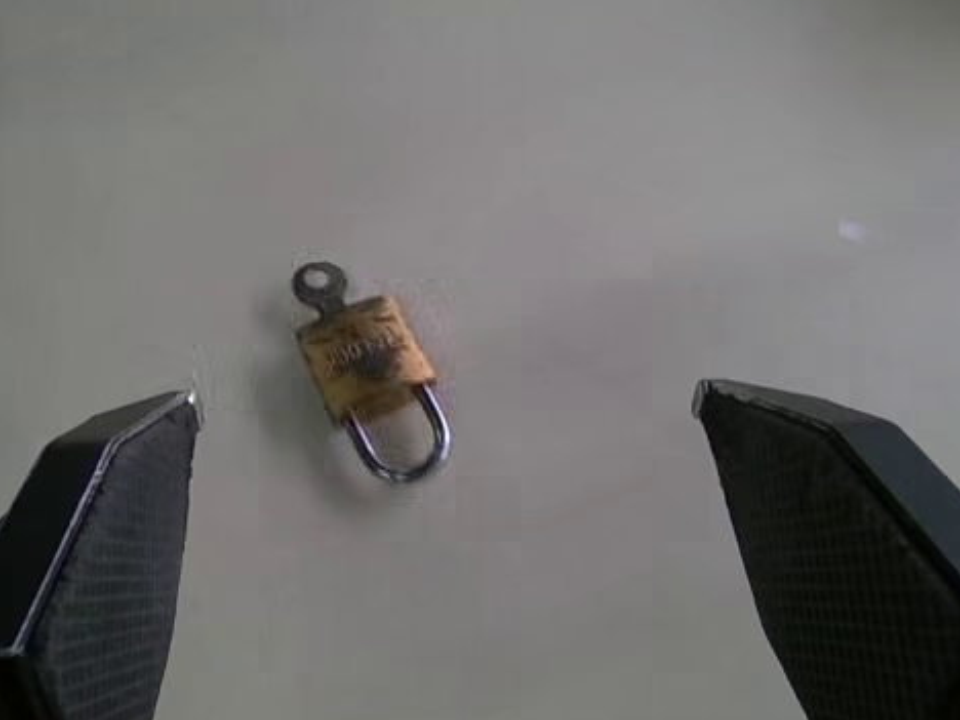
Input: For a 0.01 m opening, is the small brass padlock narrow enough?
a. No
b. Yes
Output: a
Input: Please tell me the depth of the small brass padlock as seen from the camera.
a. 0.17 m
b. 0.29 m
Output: a
